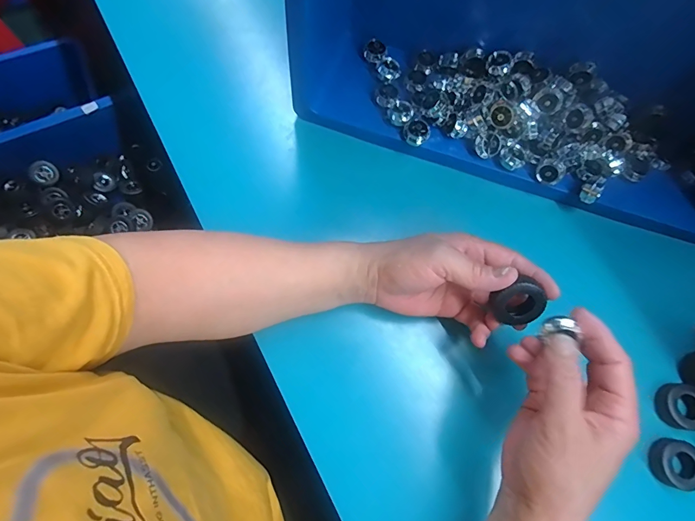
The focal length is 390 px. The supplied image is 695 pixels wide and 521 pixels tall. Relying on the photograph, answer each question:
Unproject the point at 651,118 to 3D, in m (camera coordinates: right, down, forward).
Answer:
(0.300, -0.140, 0.389)

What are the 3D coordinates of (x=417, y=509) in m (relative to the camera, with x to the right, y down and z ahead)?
(0.057, 0.203, 0.322)

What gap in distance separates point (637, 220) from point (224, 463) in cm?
46.1

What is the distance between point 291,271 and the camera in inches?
12.02

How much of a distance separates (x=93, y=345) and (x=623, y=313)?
47.4 centimetres

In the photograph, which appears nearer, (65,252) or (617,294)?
(65,252)

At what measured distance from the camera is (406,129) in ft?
1.238

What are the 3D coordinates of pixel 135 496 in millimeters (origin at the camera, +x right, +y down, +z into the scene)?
(-112, 125, 209)

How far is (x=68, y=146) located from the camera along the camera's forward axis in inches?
22.93

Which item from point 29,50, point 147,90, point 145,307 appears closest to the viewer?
point 145,307

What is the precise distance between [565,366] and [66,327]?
0.303m

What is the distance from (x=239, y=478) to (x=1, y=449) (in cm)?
22.8

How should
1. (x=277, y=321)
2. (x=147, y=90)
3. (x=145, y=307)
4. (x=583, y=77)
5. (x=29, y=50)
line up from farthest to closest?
1. (x=29, y=50)
2. (x=147, y=90)
3. (x=583, y=77)
4. (x=277, y=321)
5. (x=145, y=307)

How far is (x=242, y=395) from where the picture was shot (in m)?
0.542

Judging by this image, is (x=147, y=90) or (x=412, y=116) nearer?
(x=412, y=116)

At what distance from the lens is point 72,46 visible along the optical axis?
2.939ft

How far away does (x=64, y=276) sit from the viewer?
9.33 inches

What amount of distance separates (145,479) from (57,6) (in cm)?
162.5

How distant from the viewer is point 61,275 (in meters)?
0.236

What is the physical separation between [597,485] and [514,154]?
27.5 centimetres

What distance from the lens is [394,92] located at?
39.0 centimetres

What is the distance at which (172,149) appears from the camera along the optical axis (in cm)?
57.4

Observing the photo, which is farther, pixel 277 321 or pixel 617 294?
pixel 617 294
